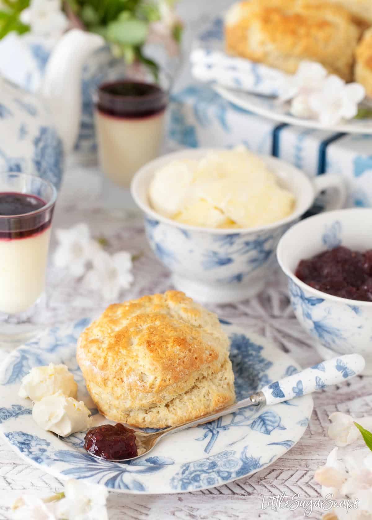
The blue floral bowl at [223, 248] measures 109 mm across.
The physical width of the glass dessert cup at [128, 130] comes out to 45 mm.
The real width of the bowl of clotted cream at [223, 216] is roughly 115 mm.
